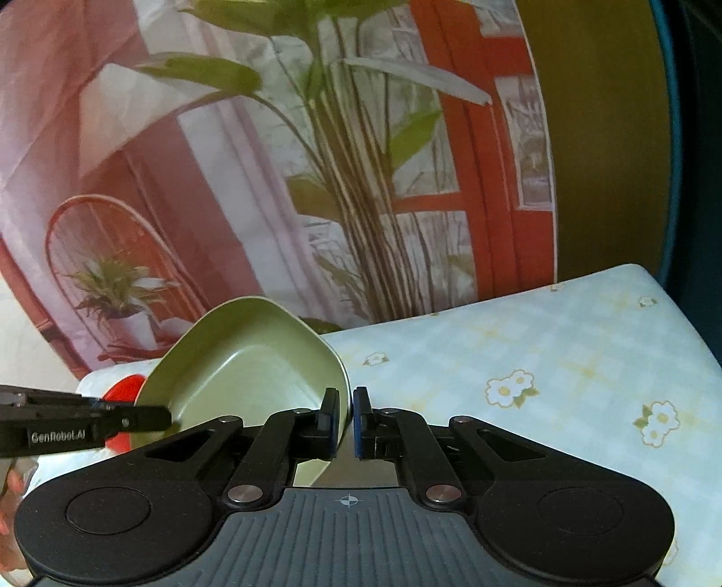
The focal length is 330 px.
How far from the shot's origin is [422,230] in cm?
37.1

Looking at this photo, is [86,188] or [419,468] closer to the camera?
[419,468]

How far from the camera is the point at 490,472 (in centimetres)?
6.1

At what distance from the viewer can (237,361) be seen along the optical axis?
21.0 centimetres

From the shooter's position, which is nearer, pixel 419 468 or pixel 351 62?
pixel 419 468

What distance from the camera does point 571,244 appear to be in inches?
13.50

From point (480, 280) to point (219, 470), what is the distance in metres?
0.381

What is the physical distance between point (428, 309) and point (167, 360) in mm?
329

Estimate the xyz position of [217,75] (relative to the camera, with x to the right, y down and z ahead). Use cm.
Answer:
(-14.3, -26.7, 28.8)

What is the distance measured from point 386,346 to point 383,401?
0.250 feet

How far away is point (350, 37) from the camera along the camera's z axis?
9.90 inches

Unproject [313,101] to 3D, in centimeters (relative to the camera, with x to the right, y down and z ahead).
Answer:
(-3.4, -22.2, 30.1)

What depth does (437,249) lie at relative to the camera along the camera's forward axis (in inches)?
14.90

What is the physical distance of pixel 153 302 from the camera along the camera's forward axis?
52.9cm

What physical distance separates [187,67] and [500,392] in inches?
18.35

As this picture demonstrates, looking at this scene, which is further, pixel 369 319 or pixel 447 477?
pixel 369 319

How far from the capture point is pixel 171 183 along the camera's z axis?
0.381m

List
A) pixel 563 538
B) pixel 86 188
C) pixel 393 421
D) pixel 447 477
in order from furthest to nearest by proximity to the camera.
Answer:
pixel 86 188, pixel 393 421, pixel 447 477, pixel 563 538

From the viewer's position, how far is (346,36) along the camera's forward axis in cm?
25.1

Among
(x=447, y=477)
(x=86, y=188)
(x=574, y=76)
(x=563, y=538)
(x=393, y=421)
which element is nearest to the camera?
(x=563, y=538)

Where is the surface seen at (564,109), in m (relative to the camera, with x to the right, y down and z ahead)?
(0.226, -0.216, 0.254)

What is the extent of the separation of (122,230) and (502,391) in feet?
1.812

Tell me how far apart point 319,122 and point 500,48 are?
0.674ft
